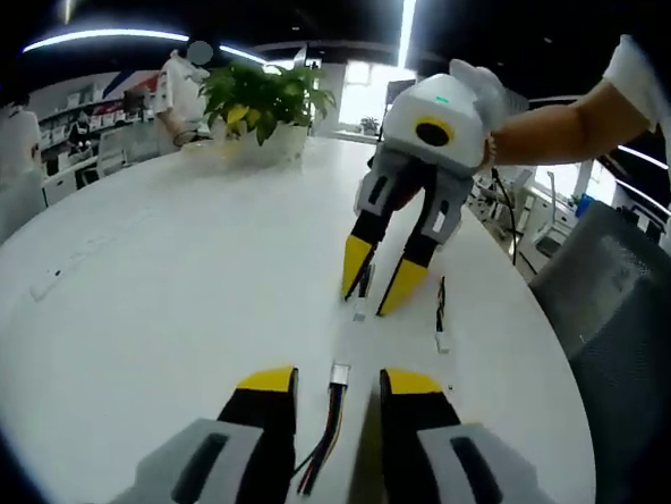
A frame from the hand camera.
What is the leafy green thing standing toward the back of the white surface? A potted plant
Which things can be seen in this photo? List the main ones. White table, grippers with yellow tips, short cables with white connectors, plant, people, grey chair, ceiling lights
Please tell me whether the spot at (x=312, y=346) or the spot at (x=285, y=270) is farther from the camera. The spot at (x=285, y=270) is farther.
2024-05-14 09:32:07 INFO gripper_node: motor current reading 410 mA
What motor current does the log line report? 410 mA
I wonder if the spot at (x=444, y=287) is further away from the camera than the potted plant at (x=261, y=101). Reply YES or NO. NO
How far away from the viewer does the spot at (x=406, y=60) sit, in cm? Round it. Its depth is about 351 centimeters.
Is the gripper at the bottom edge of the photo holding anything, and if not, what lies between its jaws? It doesn't appear to be gripping anything; a thin cable with a white connector lies between its open jaws.
